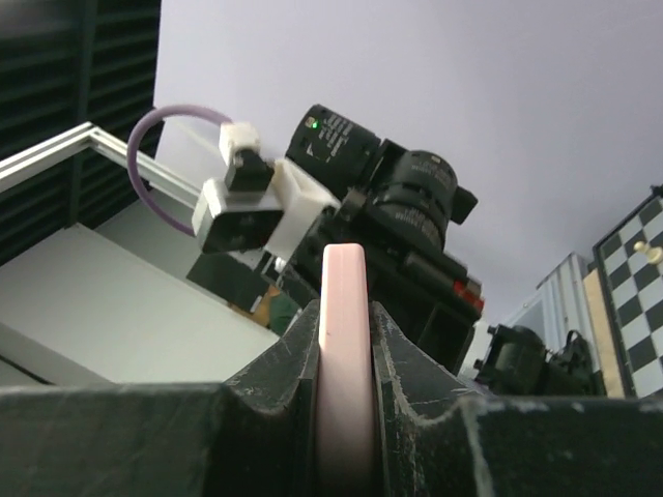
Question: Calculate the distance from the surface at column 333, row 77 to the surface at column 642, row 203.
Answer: 53.7 cm

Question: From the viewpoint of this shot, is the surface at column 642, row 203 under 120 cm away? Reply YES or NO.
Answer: YES

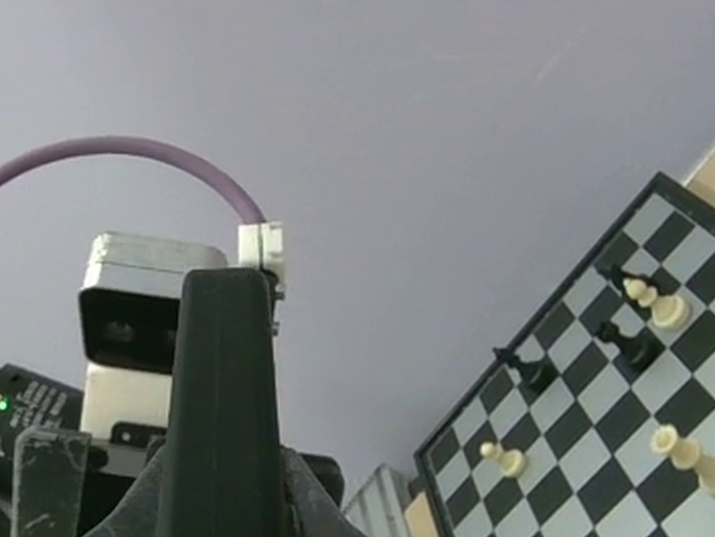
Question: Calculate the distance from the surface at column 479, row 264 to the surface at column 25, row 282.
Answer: 41.4 cm

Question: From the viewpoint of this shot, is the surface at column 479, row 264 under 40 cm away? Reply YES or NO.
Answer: NO

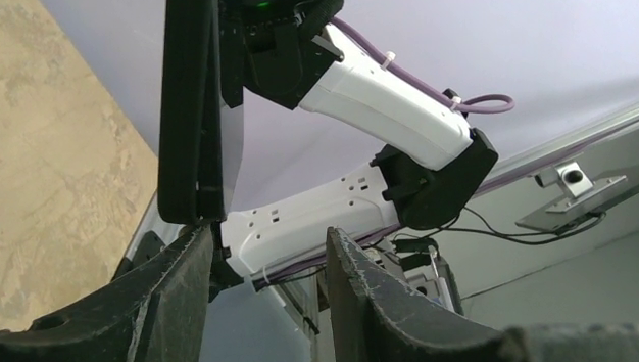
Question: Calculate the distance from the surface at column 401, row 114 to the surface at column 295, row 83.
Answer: 11.2 cm

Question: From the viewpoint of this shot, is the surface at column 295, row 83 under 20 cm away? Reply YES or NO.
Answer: NO

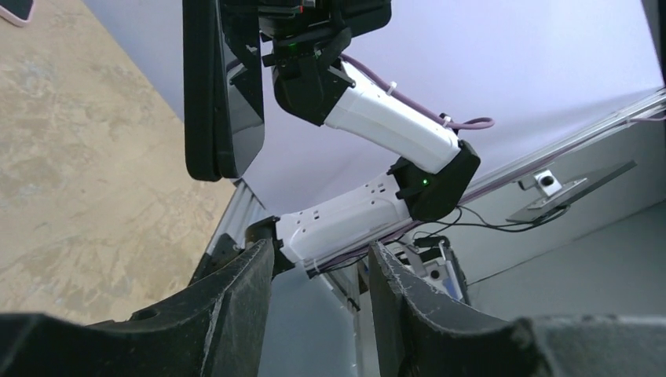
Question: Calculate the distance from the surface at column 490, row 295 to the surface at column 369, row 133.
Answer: 307.6 cm

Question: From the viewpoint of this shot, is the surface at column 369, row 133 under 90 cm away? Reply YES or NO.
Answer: YES

